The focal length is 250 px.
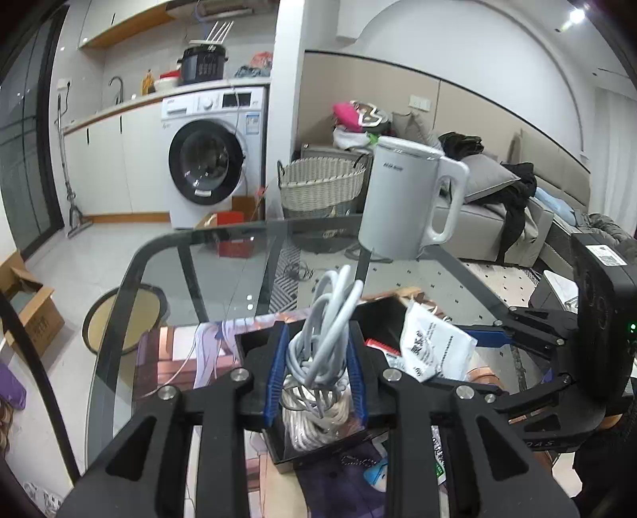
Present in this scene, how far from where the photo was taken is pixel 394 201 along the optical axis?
418 mm

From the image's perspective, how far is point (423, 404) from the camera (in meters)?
0.061

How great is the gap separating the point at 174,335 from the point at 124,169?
163.5 centimetres

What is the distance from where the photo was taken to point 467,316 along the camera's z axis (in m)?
0.349

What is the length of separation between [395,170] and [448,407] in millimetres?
395

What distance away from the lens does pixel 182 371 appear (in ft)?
0.755

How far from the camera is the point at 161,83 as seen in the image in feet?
3.026

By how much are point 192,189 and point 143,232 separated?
1.909ft

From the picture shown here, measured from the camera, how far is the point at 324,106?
58.01 inches

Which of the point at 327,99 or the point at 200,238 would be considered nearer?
the point at 200,238

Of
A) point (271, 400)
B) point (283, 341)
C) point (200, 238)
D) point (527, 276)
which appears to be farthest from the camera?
point (527, 276)

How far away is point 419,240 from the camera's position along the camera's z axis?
456 mm

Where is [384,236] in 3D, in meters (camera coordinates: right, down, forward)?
(0.131, -0.056, 0.462)

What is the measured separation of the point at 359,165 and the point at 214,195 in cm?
83.4

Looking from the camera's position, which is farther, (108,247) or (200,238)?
(108,247)

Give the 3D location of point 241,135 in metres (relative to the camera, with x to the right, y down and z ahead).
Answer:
(-0.386, -0.661, 1.084)

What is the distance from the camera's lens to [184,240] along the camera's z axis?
48.8 cm
